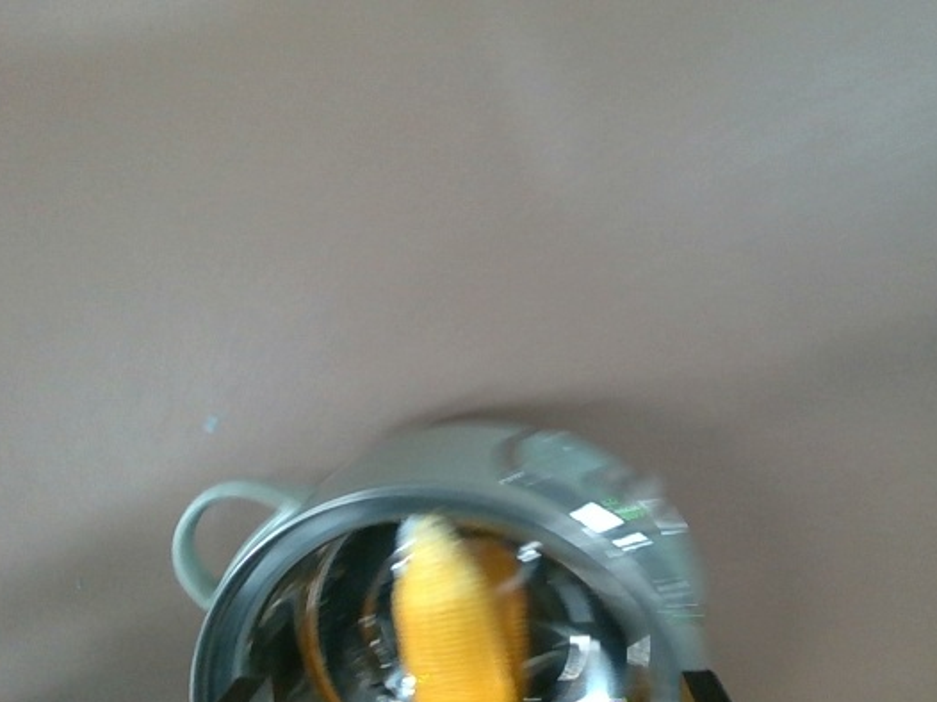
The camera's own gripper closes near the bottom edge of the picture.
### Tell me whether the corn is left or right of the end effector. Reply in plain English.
My answer: left.

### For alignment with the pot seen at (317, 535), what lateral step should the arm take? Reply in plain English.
Best guess: 79mm to the left.

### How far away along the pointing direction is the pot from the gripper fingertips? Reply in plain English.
About 138mm along the axis.

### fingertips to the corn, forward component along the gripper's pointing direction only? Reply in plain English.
Approximately 153mm.

